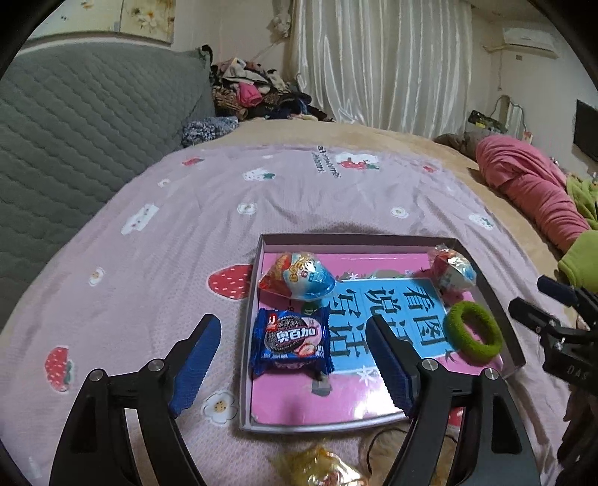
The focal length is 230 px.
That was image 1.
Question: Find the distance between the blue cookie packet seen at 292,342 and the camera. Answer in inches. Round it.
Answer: 7 inches.

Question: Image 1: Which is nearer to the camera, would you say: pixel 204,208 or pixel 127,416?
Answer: Pixel 127,416.

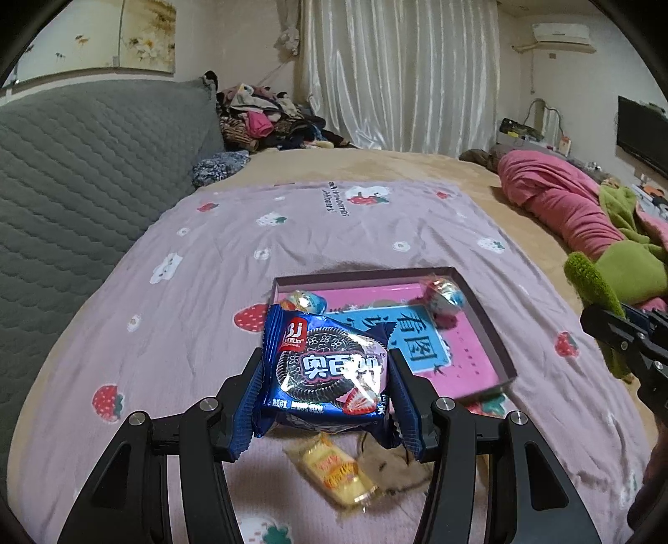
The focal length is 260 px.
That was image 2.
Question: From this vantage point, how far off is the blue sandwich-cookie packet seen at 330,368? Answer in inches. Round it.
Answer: 4 inches.

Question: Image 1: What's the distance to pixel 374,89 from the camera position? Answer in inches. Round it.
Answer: 71 inches.

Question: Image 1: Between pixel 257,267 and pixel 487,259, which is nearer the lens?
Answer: Pixel 257,267.

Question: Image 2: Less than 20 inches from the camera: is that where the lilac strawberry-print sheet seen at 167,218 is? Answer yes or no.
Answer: No.

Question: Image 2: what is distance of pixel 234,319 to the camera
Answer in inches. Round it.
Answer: 14 inches.

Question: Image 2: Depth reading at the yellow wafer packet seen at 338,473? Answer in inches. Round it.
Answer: 7 inches.

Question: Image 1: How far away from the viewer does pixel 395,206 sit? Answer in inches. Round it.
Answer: 16 inches.

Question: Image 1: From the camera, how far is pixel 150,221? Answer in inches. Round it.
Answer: 14 inches.

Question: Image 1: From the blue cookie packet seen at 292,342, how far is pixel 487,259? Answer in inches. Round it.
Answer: 15 inches.

